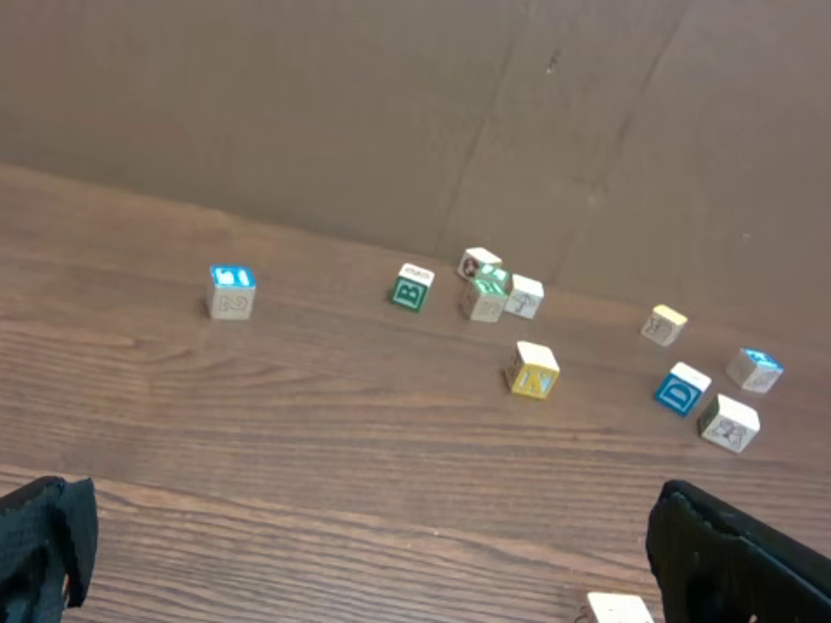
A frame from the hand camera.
Prompt: How wide is the yellow-faced cube at pixel (x=534, y=369) from the gripper's point of view? (in cm)
Response: 3.5 cm.

Prompt: Depth reading at the yellow-faced cube at pixel (x=534, y=369)? (in cm)
Response: 43.6 cm.

